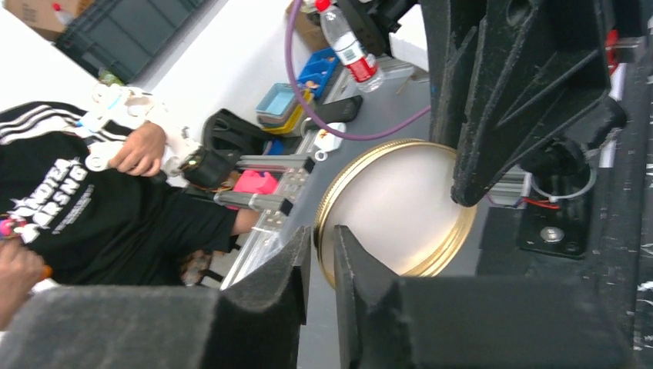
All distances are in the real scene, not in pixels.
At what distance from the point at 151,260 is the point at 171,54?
1483mm

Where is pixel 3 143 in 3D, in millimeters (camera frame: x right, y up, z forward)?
(-750, 104, 766)

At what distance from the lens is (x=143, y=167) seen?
0.796m

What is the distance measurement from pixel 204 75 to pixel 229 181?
1459 millimetres

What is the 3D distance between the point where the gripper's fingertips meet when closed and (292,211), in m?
0.552

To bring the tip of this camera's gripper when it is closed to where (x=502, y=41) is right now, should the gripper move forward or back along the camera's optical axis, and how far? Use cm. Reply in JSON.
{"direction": "back", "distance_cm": 2.5}

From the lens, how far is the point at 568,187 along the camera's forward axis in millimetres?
388

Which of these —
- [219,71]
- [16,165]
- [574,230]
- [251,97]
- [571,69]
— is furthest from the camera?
[251,97]

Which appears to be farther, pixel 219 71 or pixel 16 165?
pixel 219 71

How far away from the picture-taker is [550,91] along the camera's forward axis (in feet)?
0.478

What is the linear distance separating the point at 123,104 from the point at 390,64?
0.674 meters

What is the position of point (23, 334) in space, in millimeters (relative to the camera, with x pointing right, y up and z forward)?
(-28, -14, 31)

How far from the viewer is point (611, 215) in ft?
1.237

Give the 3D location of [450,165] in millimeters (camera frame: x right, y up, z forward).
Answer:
(60, 11, 161)

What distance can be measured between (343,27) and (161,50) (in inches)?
64.31

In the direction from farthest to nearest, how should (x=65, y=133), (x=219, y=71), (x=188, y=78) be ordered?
(x=219, y=71)
(x=188, y=78)
(x=65, y=133)

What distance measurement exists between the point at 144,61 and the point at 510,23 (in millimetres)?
2131

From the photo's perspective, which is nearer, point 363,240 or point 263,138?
point 363,240

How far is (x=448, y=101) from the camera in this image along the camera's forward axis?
0.152 m

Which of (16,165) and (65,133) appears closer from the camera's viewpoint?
(16,165)

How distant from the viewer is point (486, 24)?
0.127 metres

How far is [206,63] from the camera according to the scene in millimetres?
2095

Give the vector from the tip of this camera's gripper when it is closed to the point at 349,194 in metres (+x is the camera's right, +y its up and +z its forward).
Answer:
(0.012, 0.016, 0.002)

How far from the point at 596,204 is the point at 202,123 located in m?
2.073

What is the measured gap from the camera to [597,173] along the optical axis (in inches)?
16.12

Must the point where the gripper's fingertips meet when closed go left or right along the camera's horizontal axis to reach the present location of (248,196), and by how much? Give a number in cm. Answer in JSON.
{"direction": "left", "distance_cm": 18.1}

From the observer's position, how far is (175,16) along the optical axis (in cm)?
195.0
